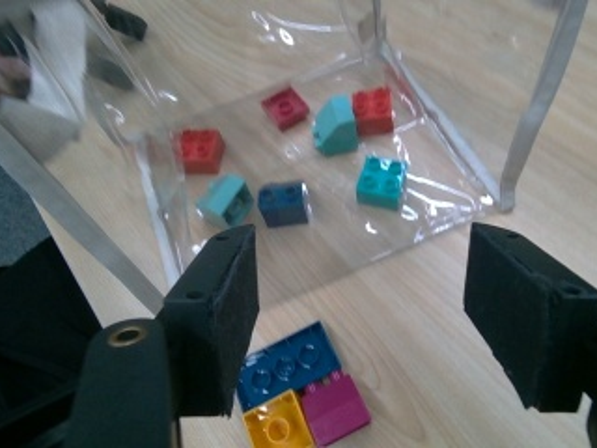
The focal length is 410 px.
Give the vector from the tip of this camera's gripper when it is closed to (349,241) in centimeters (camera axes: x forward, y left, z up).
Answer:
(18.0, -2.0, -0.6)

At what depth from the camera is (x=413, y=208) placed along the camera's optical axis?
0.295 m

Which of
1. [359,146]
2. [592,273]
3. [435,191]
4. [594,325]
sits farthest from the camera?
[359,146]

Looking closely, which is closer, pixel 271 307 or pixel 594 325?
pixel 594 325

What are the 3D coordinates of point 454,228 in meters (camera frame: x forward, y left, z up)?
(0.281, -0.111, -0.003)

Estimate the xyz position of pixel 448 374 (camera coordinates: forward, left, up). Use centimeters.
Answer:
(23.8, -9.1, -9.1)

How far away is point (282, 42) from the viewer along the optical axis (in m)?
0.409

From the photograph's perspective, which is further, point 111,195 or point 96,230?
point 111,195

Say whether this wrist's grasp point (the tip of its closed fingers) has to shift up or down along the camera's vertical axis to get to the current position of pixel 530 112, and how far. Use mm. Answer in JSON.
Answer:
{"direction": "up", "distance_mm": 65}

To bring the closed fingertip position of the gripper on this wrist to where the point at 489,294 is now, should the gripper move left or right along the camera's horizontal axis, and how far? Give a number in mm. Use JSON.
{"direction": "right", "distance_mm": 27}

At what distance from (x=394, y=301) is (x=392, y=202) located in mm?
70

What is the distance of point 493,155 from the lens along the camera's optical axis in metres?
0.305

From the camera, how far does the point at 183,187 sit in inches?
13.42

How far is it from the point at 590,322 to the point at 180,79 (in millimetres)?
411

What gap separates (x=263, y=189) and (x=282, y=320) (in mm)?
91

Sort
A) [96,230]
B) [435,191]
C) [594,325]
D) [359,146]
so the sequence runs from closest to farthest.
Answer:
[594,325] → [96,230] → [435,191] → [359,146]

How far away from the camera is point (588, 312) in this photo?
0.066 m

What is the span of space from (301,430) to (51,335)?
0.263 metres

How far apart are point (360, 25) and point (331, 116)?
0.151m

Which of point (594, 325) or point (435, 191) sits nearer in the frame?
point (594, 325)

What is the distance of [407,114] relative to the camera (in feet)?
1.104

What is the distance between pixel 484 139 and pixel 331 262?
0.522ft

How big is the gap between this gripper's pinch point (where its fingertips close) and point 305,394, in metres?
0.160

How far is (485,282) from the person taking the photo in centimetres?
9.2

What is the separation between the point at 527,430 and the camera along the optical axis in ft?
0.713

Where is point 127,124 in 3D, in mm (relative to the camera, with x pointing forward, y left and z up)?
(386, 157, 93)

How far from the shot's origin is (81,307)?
0.390 m
